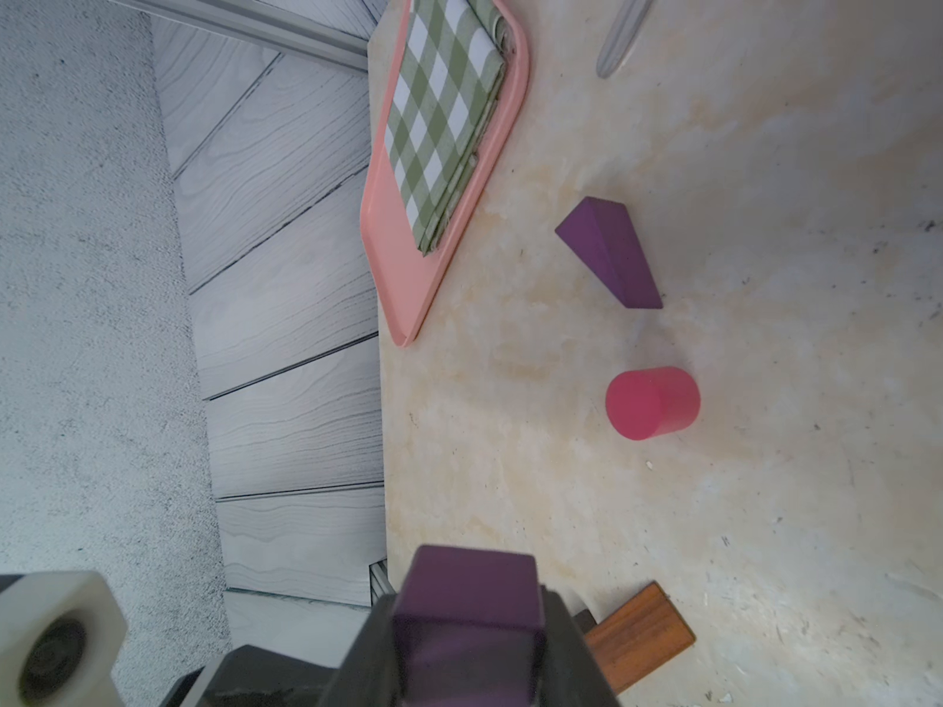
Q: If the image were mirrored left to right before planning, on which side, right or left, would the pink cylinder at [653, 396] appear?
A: left
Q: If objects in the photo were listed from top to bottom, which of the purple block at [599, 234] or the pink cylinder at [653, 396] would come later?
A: the pink cylinder
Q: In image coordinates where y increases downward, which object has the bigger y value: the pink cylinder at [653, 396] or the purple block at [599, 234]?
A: the pink cylinder
